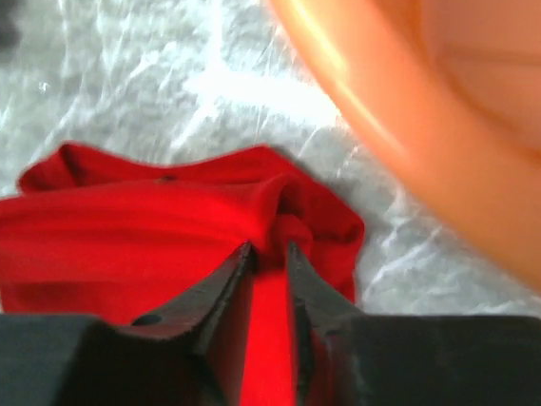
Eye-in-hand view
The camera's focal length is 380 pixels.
Query: Which of pixel (160, 235) and pixel (426, 39) is at the greater distance from the camera?
Result: Pixel (160, 235).
Query: Is it the case that pixel (157, 299) is closer to the camera than pixel (194, 205)?
Result: No.
Query: Give me the range from the camera to pixel (130, 141). [centimetres]
Result: 26.2 cm.
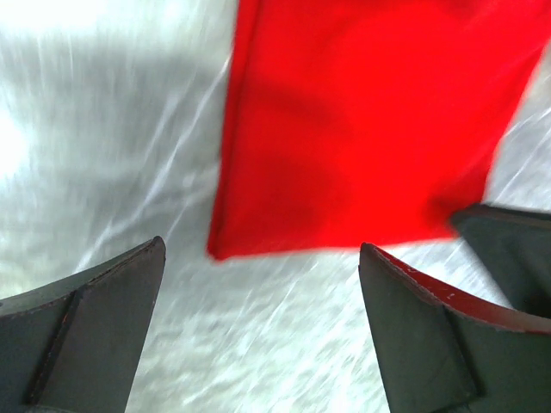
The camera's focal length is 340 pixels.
Query: Which of pixel (21, 379) and pixel (192, 42) is at the greater distance from the camera?
Result: Pixel (192, 42).
Query: Is it the case that pixel (48, 83) is closer to the camera than pixel (294, 86)?
Result: Yes.
Query: Give me the range from the camera to pixel (296, 114). [centimetres]
Result: 18.5 cm.
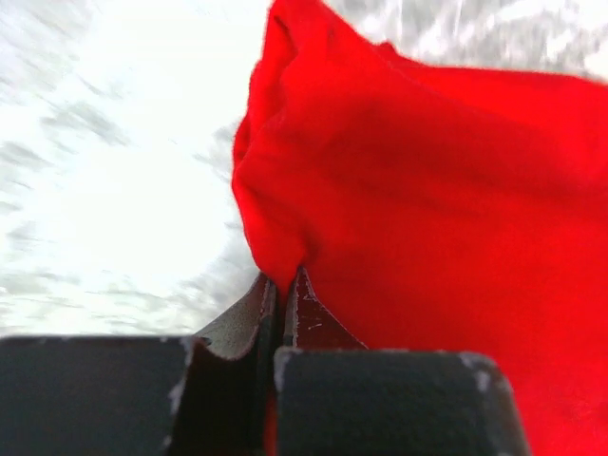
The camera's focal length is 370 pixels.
Query: Which of pixel (260, 130) and pixel (231, 347) is at the greater distance from the camera?
Result: Pixel (260, 130).
Query: Is it the case that pixel (358, 409) is closer to the camera than pixel (324, 315)?
Result: Yes.
Query: Give me the range from the camera to pixel (221, 94). [centimetres]
Result: 14.7 cm.
